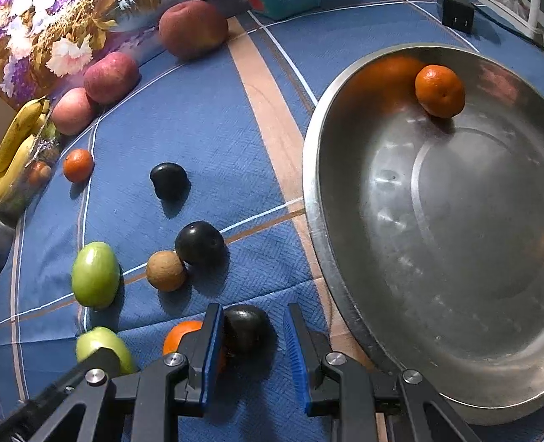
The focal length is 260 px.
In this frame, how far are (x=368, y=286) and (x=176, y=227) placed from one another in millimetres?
129

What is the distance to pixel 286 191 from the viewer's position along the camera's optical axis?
0.155 m

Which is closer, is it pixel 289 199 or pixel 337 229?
pixel 337 229

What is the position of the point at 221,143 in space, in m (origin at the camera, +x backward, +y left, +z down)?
(-0.183, 0.037, -0.058)

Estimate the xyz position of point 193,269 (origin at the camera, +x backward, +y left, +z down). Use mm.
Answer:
(-155, 49, 30)

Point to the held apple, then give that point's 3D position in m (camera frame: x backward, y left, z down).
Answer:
(99, 338), at (-0.119, 0.105, 0.070)

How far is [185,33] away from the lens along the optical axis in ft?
0.683

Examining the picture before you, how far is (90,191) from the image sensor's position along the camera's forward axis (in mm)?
223

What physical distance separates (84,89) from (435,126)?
16.20 inches

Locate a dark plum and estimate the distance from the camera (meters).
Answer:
[247, 327], 0.116 meters

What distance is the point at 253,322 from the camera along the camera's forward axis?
118mm

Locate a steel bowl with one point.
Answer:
(336, 250)

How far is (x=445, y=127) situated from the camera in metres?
0.142

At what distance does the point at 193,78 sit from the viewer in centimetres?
22.9

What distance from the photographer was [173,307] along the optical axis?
150 millimetres

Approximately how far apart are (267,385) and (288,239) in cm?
8.2

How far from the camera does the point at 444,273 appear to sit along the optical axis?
0.379ft

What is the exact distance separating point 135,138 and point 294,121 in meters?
0.160

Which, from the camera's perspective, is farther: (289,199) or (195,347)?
(289,199)

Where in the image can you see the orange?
[180, 334]

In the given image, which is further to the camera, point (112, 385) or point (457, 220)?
point (457, 220)
